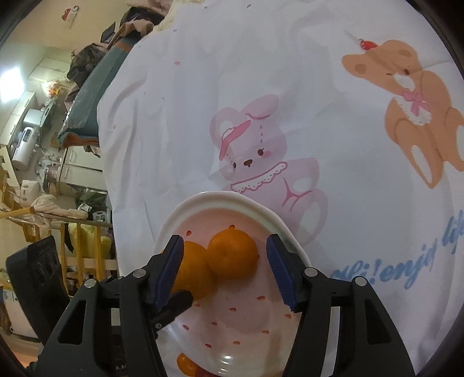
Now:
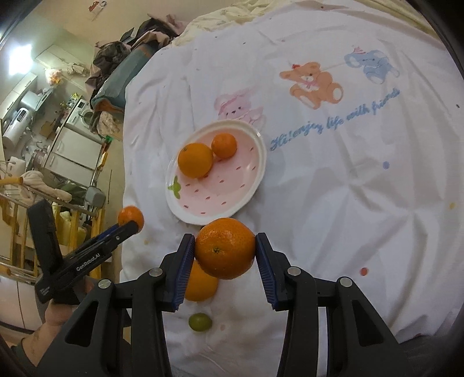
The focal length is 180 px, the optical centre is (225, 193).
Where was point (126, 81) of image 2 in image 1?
[97, 97]
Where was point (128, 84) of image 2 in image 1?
[100, 100]
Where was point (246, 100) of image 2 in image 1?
[274, 132]
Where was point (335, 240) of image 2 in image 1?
out of view
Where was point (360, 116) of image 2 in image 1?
out of view
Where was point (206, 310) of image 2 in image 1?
out of view
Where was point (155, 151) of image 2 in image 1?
[137, 215]
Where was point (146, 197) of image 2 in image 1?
hidden
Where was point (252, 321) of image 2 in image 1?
out of view
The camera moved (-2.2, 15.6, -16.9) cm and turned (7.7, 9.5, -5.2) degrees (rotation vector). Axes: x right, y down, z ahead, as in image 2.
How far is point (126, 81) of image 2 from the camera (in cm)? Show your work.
Same point in image 1: (97, 97)
Lens distortion: too large to triangulate
Estimated depth: about 49.3 cm
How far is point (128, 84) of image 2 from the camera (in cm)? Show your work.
Same point in image 1: (100, 100)
Lens distortion: too large to triangulate
Estimated depth: about 49.5 cm
